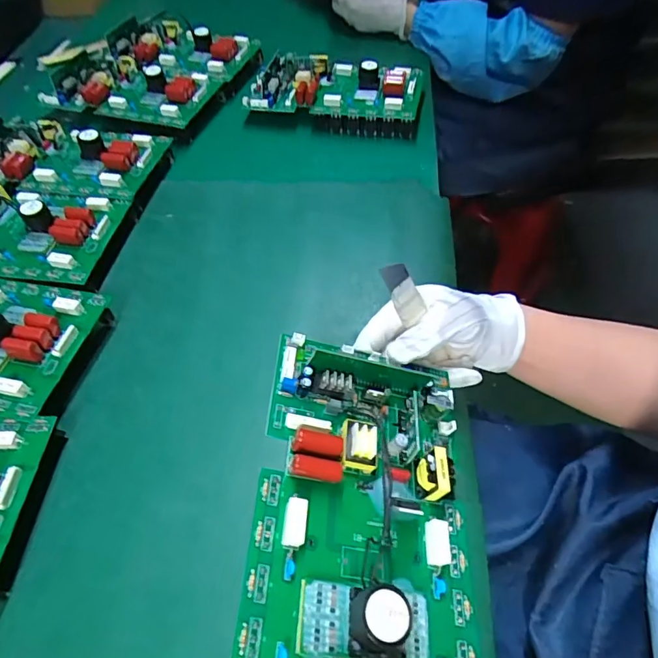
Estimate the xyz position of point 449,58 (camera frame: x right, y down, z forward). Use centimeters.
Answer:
(18.4, -41.2, 71.9)

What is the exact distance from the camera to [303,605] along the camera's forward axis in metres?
0.23

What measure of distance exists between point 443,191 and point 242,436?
68.3 centimetres

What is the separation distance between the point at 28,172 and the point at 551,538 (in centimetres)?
64.6

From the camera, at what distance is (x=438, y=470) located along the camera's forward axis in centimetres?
27.3

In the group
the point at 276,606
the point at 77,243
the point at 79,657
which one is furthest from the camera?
the point at 77,243

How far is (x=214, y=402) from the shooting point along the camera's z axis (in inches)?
15.64

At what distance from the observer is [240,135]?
0.62m

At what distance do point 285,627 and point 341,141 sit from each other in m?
0.55

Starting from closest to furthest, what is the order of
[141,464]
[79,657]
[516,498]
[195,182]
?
[79,657], [141,464], [516,498], [195,182]

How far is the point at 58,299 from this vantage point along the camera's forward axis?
0.41 meters

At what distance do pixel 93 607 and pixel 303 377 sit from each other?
20.6 centimetres

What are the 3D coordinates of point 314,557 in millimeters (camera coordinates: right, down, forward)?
(-7, 119, 246)

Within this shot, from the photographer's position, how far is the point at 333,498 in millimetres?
267

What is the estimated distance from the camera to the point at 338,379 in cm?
29.5

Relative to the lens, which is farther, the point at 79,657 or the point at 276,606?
the point at 79,657

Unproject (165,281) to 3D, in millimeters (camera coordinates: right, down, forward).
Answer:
(-163, -47, 470)

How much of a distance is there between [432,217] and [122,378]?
34.9cm

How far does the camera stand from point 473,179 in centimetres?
85.8

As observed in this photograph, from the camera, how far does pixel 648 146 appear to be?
147.9cm

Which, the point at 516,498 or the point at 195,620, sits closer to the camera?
the point at 195,620

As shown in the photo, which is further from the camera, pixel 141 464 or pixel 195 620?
pixel 141 464

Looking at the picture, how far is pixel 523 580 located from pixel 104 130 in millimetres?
673
